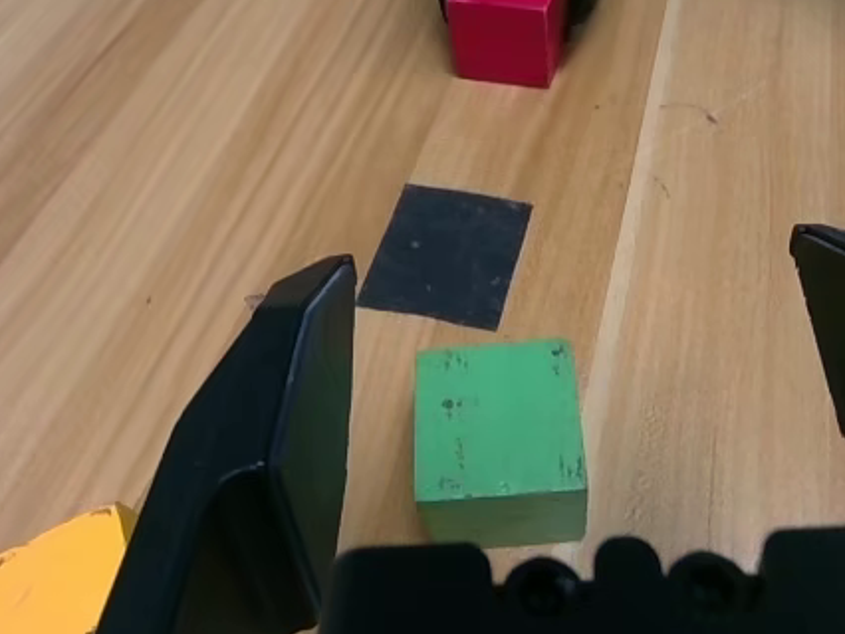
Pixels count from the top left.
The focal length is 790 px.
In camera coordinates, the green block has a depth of 19 cm.
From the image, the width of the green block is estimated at 4 cm.
